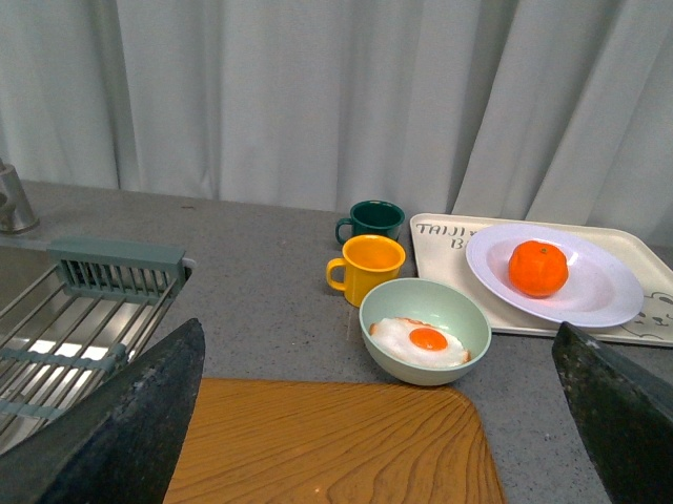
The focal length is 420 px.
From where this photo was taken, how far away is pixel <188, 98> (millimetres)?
650 mm.
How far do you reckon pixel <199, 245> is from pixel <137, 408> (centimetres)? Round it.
58 cm.
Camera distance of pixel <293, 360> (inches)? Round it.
17 in.
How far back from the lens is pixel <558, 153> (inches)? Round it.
24 in.
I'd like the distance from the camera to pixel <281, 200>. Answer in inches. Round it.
29 in.
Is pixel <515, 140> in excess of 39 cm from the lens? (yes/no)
Yes.
